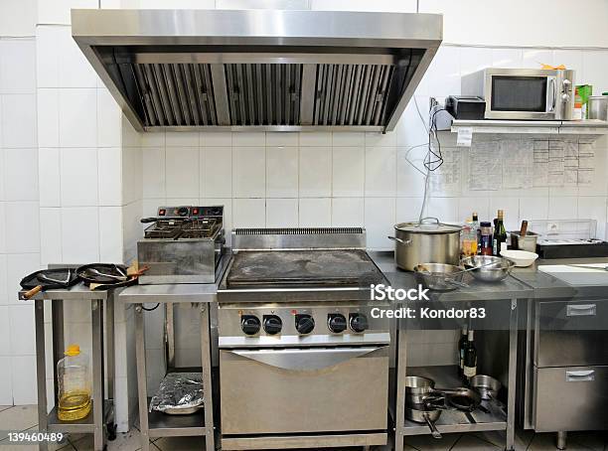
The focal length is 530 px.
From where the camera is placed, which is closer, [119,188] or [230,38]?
[230,38]

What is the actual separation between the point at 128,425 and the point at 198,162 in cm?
146

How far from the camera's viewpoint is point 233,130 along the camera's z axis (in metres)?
2.97

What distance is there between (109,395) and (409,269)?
5.48 feet

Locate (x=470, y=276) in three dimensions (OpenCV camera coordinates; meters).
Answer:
(0.81, 0.25, 2.59)

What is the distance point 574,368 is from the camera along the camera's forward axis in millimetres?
2516

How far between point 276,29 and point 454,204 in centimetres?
154

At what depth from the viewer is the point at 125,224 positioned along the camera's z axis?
8.99 ft

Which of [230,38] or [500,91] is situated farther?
[500,91]

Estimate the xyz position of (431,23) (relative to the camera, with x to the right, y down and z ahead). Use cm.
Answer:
(54, -85, 226)

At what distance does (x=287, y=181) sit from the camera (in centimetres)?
309

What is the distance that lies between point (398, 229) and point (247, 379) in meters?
1.06

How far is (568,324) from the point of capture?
97.7 inches

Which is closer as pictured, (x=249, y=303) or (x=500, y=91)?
(x=249, y=303)

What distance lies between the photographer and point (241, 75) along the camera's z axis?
265cm

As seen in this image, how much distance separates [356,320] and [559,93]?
5.32 feet

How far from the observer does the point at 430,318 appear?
8.39 feet

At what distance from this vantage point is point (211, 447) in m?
2.48

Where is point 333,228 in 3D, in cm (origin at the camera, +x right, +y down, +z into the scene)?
(17, 2, 308)

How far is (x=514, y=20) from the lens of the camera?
3.09m

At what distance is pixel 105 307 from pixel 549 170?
2635mm
